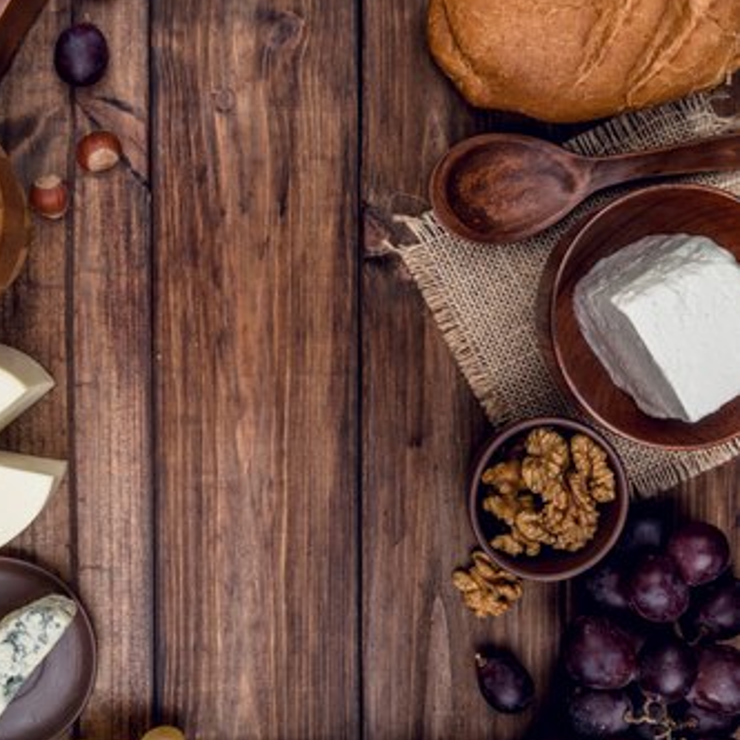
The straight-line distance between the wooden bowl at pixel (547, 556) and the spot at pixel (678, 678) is 0.066 m.
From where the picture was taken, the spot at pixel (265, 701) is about 0.744 m away.
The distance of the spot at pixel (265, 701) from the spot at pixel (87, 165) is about 0.217 m.
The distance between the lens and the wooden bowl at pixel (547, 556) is 0.709 m.
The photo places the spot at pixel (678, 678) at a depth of 0.710 m.
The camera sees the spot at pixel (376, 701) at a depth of 0.746 m.
